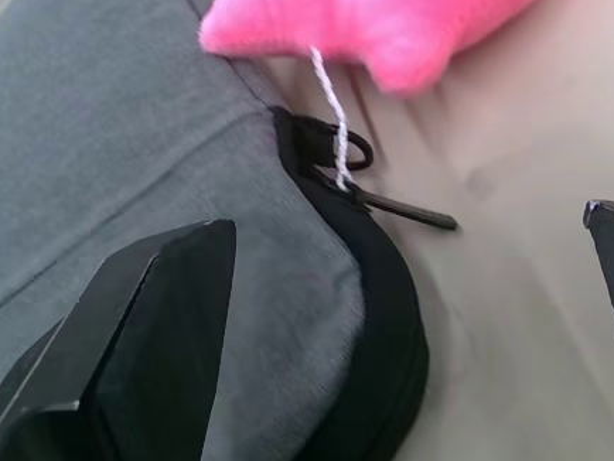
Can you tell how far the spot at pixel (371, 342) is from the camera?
Roughly 11.5 centimeters
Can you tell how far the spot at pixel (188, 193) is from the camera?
Roughly 14.7 centimeters
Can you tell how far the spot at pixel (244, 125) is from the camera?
Roughly 14.5 centimeters
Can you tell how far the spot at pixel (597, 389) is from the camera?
Roughly 11.1 centimeters
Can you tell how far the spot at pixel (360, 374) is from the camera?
Roughly 11.4 centimeters
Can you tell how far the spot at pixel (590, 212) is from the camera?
Roughly 9.8 centimeters
